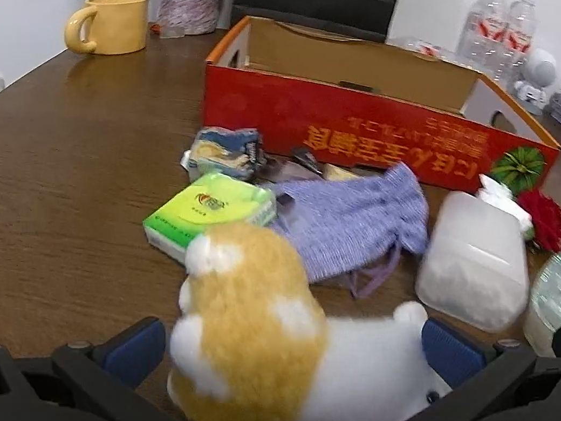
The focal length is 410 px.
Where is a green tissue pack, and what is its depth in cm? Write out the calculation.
Pixel: (217, 198)
Endpoints: (147, 239), (261, 188)
Size in the image = sqrt((261 - 147)^2 + (239 - 188)^2) = 125 px
Real size ≈ 7.4 cm
Distance = focal length * real size / size in the image = 410 * 7.4 / 125 = 24.3 cm
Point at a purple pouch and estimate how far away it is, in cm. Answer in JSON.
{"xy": [340, 225], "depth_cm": 25.1}
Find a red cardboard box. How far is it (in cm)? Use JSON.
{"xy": [367, 103], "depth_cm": 30.2}
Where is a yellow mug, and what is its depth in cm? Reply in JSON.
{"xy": [118, 16], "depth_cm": 45.4}
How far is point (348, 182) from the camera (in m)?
0.284
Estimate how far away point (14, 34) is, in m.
0.674
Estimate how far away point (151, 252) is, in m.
0.226
